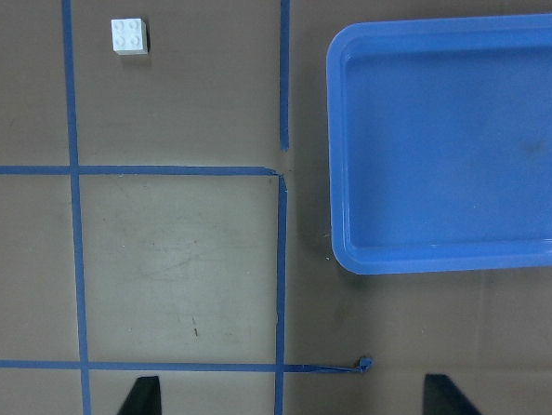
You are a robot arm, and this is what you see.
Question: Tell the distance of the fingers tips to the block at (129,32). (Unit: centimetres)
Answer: 43.0 centimetres.

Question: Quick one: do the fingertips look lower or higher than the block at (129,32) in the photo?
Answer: Lower.

